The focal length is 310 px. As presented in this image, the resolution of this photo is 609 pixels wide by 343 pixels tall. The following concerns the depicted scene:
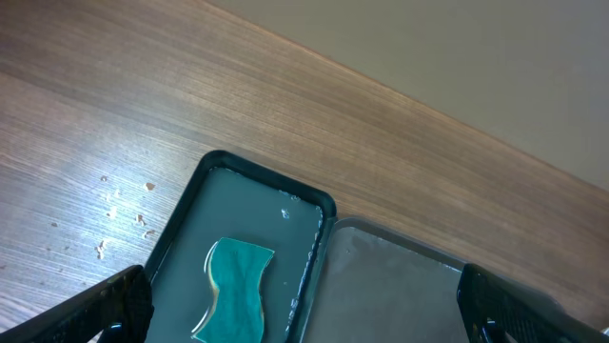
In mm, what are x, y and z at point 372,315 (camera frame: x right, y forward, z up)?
(88, 401, -188)

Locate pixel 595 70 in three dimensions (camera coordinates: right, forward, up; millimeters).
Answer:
(414, 437, 145)

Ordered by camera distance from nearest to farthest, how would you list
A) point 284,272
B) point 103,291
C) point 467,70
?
point 103,291 → point 284,272 → point 467,70

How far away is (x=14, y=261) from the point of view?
12.97 inches

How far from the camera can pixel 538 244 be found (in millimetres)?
520

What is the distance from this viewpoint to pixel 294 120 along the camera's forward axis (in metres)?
0.492

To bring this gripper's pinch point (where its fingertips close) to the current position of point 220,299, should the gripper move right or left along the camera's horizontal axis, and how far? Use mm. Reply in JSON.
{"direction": "left", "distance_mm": 93}

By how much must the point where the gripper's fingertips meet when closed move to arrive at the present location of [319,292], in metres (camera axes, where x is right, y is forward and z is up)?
(0.019, 0.300, -0.120)

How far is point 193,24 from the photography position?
516 millimetres

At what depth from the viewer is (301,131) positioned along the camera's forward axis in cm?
48.7

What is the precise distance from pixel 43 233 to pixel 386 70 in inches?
21.55

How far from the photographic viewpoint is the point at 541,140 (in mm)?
567

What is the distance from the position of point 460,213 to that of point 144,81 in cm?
53.3

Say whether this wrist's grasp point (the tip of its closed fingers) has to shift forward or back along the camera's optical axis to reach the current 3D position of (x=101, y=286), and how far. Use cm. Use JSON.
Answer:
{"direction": "back", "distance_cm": 1.7}

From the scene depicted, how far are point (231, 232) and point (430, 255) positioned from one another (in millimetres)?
289

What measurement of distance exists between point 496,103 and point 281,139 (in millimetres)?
381

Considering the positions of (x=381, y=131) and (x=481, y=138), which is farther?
(x=481, y=138)

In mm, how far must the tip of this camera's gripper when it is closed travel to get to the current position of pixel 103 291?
53

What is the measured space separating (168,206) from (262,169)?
0.419 feet

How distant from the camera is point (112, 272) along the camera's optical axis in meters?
0.348

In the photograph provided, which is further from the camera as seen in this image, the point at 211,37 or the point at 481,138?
the point at 481,138

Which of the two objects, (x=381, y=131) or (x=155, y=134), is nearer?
(x=155, y=134)

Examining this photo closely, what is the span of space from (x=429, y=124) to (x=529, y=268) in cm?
28.7

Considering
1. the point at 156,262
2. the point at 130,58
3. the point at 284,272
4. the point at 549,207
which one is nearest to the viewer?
the point at 156,262

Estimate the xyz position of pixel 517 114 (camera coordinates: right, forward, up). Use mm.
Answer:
(373, 537, 100)

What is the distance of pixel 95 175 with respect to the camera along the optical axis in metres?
0.384

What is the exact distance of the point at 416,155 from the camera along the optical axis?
52.7cm
